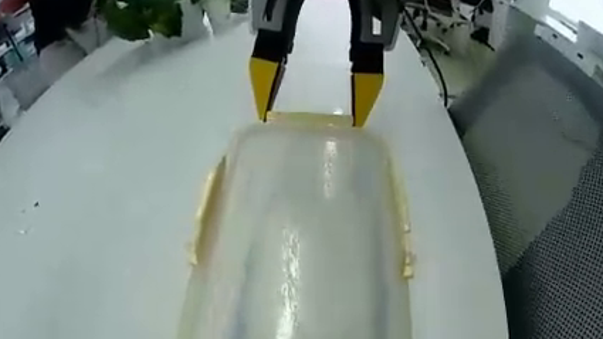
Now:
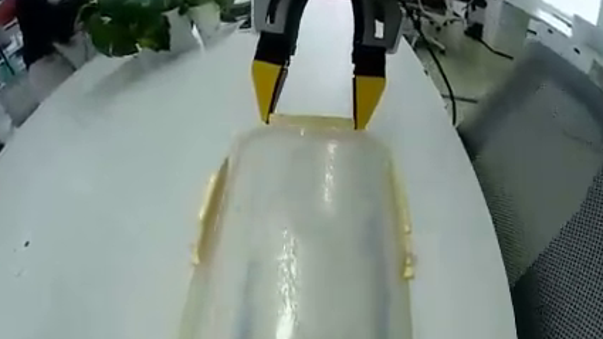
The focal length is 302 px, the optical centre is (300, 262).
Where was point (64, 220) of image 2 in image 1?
[75, 181]
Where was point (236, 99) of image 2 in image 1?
[243, 79]
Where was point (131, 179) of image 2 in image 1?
[142, 144]
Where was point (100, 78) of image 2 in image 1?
[111, 61]
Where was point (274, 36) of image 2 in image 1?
moved
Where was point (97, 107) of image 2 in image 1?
[109, 86]
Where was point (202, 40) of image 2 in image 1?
[212, 28]
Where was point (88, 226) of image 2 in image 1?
[99, 184]
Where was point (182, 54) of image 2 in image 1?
[192, 41]
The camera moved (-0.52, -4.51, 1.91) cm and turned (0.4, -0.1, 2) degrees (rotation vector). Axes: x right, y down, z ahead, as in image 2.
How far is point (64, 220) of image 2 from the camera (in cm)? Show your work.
In image 1: (75, 181)
Lens distortion: too large to triangulate
Estimated depth ~ 31.5 cm
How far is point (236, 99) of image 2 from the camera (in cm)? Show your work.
In image 1: (243, 79)
Lens distortion: too large to triangulate
Estimated depth ~ 39.7 cm
